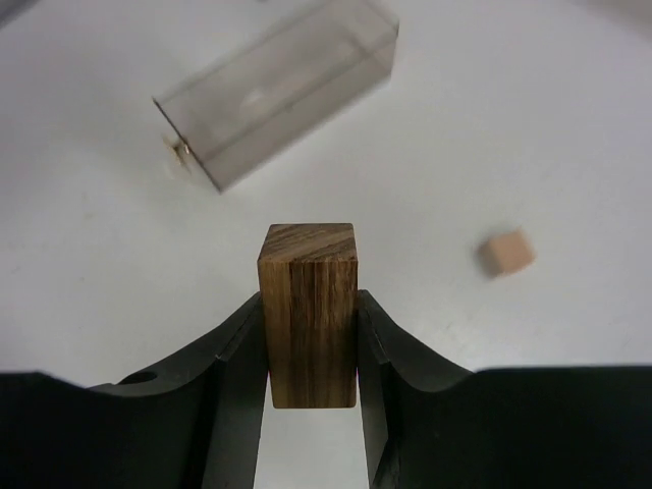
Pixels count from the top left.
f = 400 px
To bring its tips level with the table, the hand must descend 19.9 cm.
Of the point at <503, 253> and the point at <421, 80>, the point at <503, 253> is higher.
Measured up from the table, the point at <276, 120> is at 2.3 cm.
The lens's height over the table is 34.7 cm.
